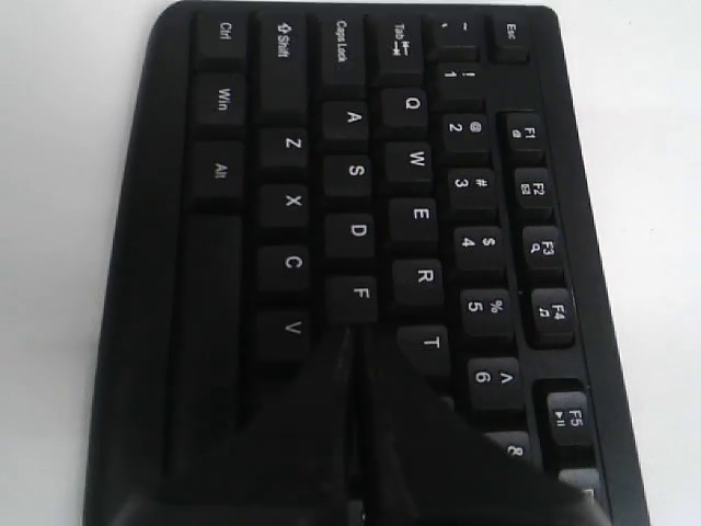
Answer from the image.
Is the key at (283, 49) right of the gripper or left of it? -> left
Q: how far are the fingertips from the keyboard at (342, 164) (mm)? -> 71 millimeters
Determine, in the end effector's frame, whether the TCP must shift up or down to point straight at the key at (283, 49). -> up
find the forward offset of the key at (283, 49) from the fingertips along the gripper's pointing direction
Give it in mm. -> 84 millimeters
